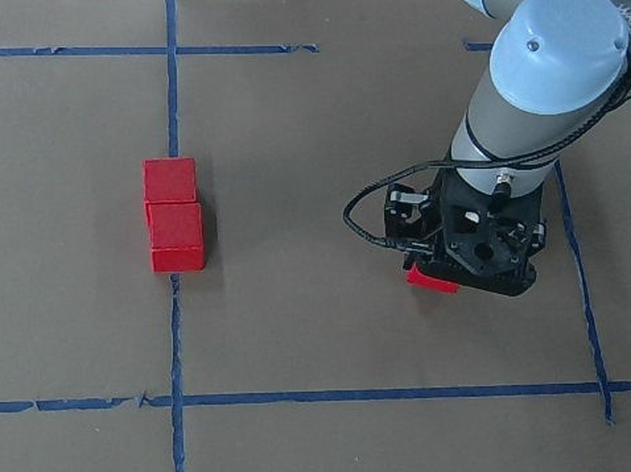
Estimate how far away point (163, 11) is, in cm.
101.4
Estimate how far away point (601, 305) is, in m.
0.89
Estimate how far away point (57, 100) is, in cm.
96.8
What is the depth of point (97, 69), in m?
0.98
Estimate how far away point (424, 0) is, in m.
1.04
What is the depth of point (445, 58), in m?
1.01
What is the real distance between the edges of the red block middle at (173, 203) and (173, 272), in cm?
6.5
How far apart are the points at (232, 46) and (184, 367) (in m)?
0.38
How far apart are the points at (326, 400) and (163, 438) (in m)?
0.15
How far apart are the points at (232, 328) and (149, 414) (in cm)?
11.4
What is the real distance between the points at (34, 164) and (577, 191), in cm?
56.2
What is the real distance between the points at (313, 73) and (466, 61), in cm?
17.3
